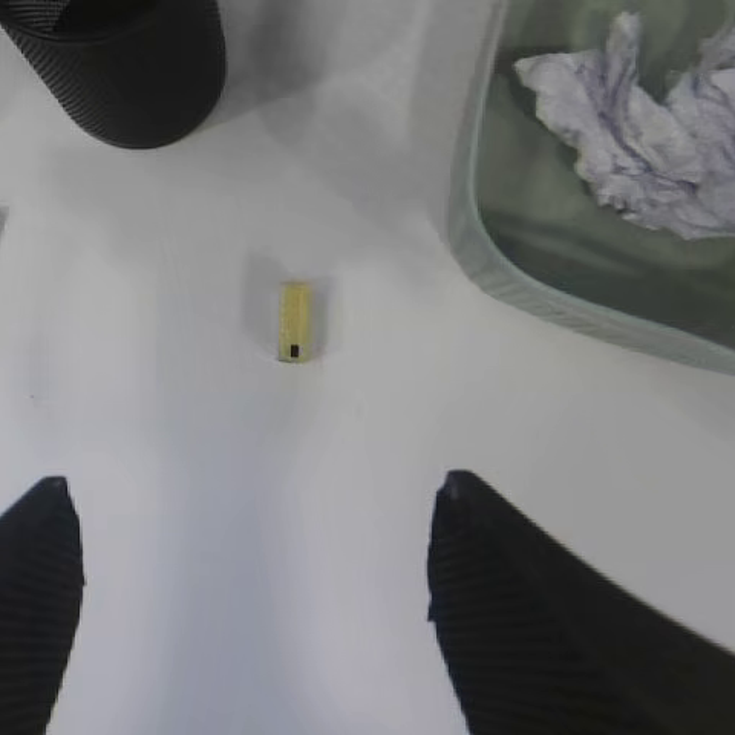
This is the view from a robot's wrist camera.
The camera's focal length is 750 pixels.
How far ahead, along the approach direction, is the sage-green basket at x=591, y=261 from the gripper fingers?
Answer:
20.0 centimeters
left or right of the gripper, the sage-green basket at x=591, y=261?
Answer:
right
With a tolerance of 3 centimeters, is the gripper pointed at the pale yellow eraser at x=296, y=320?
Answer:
no
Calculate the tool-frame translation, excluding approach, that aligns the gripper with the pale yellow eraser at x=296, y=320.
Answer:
right: 2.2 centimeters, down: 4.6 centimeters
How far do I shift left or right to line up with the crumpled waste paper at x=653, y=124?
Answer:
right: 15.8 centimeters
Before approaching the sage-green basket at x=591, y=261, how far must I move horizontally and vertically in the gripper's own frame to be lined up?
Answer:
right: 14.8 centimeters, down: 2.9 centimeters
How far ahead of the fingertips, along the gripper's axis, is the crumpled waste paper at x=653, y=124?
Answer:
19.4 centimeters
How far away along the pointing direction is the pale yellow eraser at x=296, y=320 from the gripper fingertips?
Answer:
17.9 centimeters
